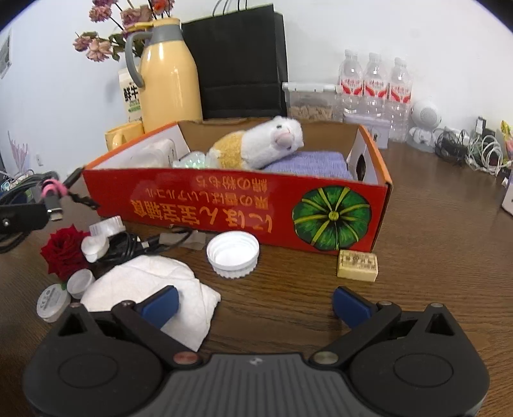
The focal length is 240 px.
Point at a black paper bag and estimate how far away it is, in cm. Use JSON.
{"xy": [237, 49], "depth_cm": 42.2}
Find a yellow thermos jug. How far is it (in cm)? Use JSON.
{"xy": [168, 84], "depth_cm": 38.5}
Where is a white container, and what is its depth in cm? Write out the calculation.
Pixel: (232, 252)
Opposite edges: (207, 254), (258, 254)
Apparent size = 258 − 207 = 51 px
True size ≈ 3.9 cm
Depth = focal length × true size / apparent size = 240 × 3.9 / 51 = 18.4 cm
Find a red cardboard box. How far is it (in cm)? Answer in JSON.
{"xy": [303, 213], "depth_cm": 17.3}
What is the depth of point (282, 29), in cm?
41.1
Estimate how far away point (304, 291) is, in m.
0.17
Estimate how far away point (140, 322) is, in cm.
7.1
